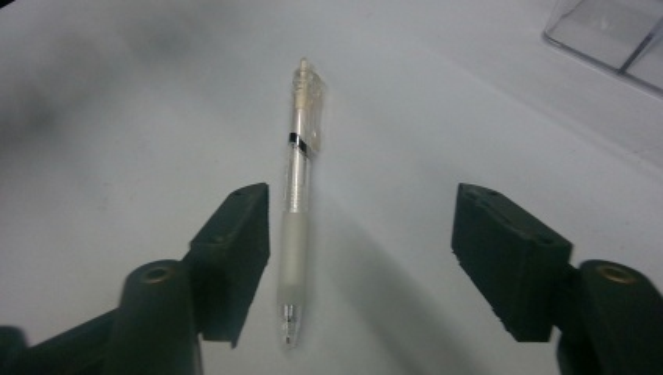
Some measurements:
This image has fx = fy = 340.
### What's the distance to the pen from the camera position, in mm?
166

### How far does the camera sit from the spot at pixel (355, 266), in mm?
147

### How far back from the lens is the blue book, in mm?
not in this picture

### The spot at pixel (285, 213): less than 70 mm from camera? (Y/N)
N

